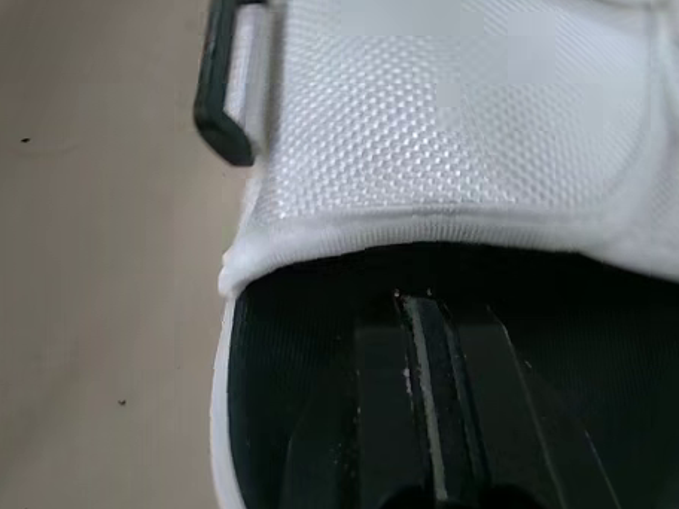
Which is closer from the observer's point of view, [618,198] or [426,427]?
[426,427]

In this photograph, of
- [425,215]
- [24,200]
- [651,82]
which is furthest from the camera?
[24,200]

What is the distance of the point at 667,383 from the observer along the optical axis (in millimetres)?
94

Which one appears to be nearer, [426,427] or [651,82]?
[426,427]

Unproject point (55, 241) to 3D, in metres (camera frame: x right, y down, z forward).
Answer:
(-0.060, -0.003, 0.125)

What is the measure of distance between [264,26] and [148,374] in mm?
65

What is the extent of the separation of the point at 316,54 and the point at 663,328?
0.246 ft

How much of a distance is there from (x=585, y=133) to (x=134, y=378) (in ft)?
0.30

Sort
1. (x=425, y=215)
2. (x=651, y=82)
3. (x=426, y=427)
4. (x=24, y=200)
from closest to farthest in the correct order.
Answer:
(x=426, y=427) → (x=425, y=215) → (x=651, y=82) → (x=24, y=200)

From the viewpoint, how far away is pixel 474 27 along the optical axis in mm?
97

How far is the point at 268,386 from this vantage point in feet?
0.31

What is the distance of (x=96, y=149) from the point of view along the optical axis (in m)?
0.14

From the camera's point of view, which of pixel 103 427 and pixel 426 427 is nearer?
pixel 426 427

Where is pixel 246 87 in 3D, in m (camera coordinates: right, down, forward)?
(-0.014, -0.026, 0.091)

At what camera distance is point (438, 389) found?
0.07m

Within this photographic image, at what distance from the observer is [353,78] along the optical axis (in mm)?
93

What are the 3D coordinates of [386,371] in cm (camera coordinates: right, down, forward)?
(0.5, 1.4, 6.8)

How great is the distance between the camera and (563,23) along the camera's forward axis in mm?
105

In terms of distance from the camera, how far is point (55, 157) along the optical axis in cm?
13.8

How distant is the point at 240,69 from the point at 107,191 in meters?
0.06

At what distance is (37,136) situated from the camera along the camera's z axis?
142 millimetres

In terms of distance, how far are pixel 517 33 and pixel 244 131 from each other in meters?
0.05

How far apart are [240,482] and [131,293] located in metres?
0.05
